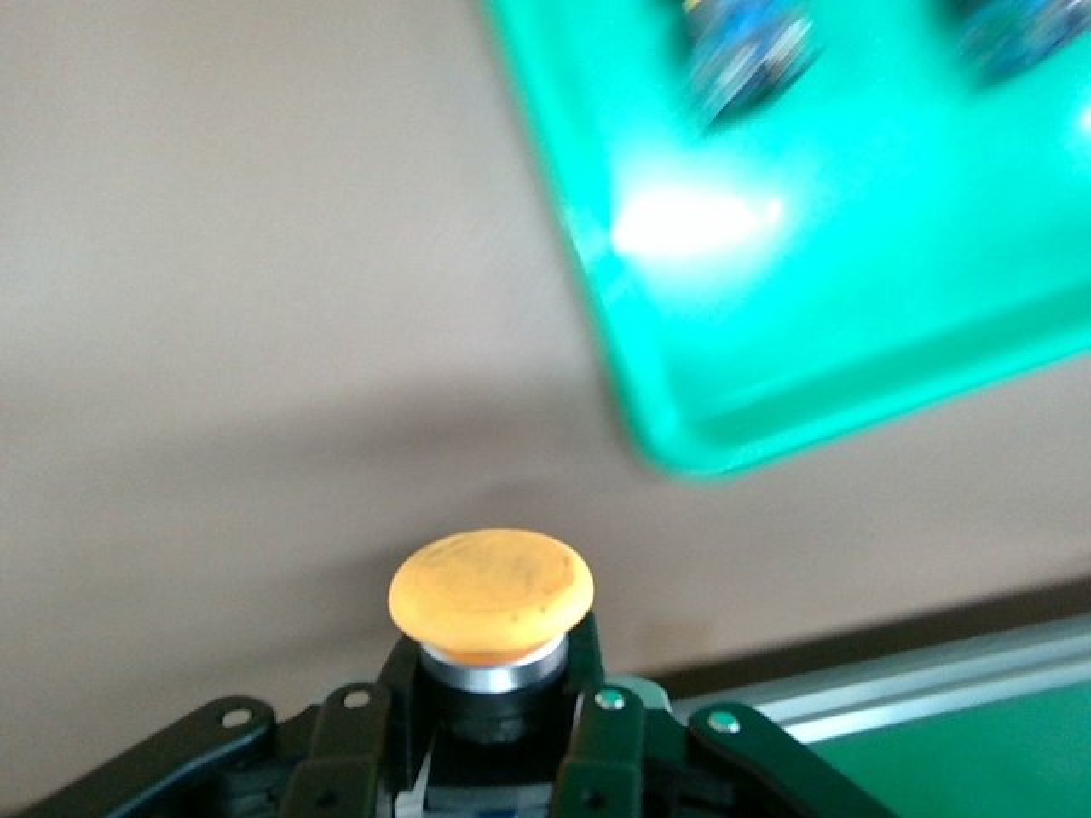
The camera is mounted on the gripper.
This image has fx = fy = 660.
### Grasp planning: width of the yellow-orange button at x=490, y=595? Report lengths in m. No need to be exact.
0.04 meters

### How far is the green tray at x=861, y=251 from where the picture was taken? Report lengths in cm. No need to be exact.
25 centimeters

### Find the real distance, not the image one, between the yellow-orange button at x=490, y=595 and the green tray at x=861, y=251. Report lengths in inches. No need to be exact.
8 inches

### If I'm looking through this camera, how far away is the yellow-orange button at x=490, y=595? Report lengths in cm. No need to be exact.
13 centimeters

